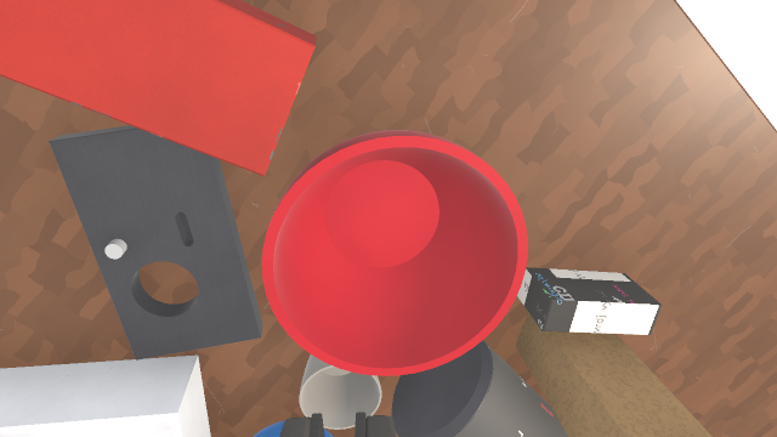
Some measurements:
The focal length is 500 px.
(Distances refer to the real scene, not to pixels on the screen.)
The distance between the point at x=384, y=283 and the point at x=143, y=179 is 13.9 cm.
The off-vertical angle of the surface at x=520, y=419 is 44 degrees.
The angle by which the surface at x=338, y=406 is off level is 81 degrees.
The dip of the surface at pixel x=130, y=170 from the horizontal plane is 0 degrees.
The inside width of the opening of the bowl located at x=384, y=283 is 11.2 cm.
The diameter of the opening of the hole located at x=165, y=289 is 3.5 cm.
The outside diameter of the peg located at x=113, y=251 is 0.9 cm.
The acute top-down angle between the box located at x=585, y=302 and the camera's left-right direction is 8 degrees.
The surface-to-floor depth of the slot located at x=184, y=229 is 0.8 cm.
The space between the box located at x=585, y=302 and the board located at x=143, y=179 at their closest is 16.1 cm.
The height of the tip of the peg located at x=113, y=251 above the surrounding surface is 0.6 cm.
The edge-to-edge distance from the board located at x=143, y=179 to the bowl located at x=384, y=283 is 3.3 cm.
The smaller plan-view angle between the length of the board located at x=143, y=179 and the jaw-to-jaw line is 84 degrees.
